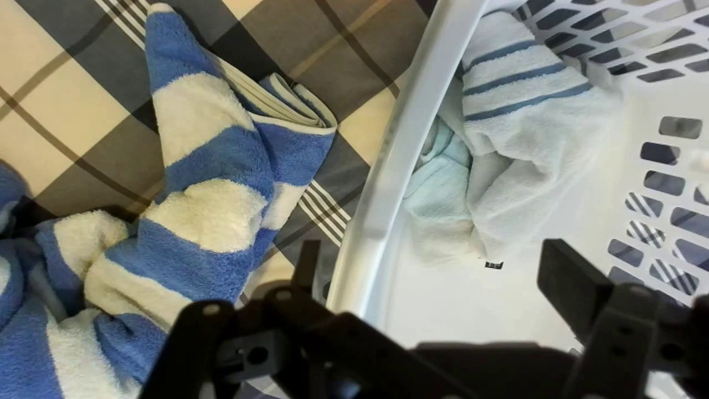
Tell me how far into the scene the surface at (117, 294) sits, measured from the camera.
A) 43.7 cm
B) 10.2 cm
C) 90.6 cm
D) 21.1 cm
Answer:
A
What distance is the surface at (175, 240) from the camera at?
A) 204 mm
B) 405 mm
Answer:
B
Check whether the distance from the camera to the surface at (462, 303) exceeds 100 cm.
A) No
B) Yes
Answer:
A
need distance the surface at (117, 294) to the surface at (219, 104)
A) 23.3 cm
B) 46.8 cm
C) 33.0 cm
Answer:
A
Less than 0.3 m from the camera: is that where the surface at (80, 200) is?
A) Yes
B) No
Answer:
B
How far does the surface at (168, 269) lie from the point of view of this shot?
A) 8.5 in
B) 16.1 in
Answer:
B
